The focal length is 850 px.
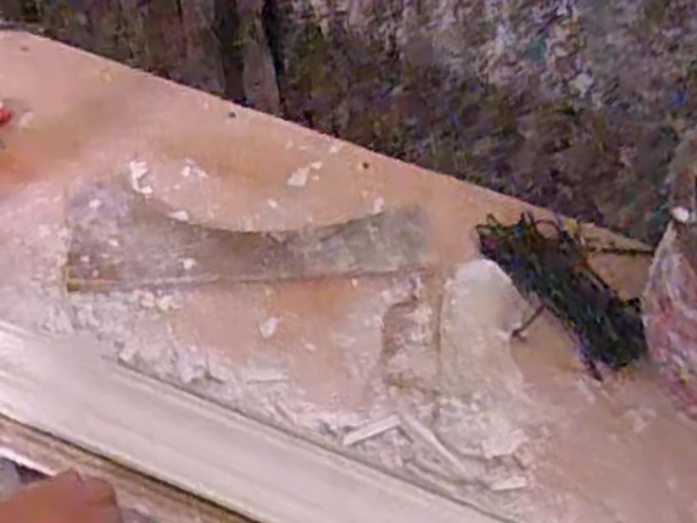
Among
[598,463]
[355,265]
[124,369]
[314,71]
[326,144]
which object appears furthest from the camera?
[314,71]

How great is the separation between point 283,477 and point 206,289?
0.687 ft

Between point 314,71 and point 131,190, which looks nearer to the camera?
point 131,190

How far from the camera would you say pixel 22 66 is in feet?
2.81

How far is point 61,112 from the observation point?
2.830 feet

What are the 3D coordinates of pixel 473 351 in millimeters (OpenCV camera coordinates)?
(108, 78, 736)

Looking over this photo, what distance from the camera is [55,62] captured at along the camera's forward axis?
34.19 inches

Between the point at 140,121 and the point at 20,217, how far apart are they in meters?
0.17

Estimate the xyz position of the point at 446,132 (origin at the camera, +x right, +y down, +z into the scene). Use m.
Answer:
(0.163, -0.215, 1.420)

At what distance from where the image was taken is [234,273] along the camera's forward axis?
0.76 m

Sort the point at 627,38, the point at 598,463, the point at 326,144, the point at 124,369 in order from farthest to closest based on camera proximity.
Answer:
the point at 627,38
the point at 326,144
the point at 598,463
the point at 124,369

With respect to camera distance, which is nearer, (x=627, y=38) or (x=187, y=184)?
(x=187, y=184)

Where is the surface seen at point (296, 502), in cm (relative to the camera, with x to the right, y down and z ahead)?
(-3.7, 17.1, 60.1)

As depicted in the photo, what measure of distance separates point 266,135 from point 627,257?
0.38 meters

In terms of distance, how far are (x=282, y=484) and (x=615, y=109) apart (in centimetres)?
89.9

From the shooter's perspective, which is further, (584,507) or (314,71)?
(314,71)

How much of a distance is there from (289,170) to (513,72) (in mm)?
603

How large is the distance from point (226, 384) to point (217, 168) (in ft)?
0.76

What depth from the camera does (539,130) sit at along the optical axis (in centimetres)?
135.3

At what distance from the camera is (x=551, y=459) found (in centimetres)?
69.8

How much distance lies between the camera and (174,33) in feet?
4.74

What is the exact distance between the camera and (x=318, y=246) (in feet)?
2.56

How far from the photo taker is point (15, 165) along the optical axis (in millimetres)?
808
